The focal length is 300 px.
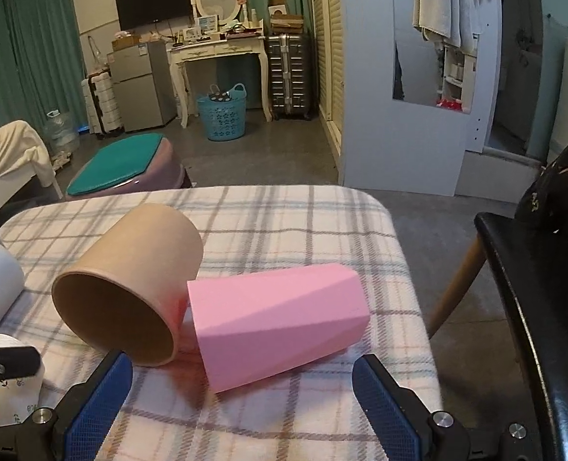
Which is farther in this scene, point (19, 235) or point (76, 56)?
point (76, 56)

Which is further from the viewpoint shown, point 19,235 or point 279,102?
point 279,102

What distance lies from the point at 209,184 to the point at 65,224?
1202 mm

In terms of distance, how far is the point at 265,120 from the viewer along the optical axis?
233.9 cm

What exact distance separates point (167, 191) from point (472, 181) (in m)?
1.497

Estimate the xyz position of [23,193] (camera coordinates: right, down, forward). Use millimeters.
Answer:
(-1599, -303, 1348)

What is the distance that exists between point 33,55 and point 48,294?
3814 mm

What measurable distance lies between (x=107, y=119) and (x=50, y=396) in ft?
9.294

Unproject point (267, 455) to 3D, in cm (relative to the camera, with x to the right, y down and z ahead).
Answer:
(-0.5, 11.9, 12.8)

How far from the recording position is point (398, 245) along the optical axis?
0.882ft

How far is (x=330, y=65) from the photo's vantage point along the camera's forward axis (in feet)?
5.434

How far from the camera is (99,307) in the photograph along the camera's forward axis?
0.181 metres

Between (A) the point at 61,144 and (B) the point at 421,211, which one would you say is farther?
(A) the point at 61,144

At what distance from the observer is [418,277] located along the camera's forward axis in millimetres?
942

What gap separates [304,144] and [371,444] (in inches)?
74.59

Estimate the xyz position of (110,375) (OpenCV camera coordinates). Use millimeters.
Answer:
(-57, 47, 79)

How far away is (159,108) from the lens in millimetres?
2310

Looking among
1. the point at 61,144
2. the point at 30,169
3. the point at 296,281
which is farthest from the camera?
the point at 61,144

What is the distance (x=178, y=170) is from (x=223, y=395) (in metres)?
0.601

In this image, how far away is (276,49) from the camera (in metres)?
1.959

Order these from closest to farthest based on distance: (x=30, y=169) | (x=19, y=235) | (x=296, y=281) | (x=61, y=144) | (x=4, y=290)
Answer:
(x=296, y=281) → (x=4, y=290) → (x=19, y=235) → (x=30, y=169) → (x=61, y=144)

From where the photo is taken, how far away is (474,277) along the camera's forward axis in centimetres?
46.9

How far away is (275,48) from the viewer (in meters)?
1.956
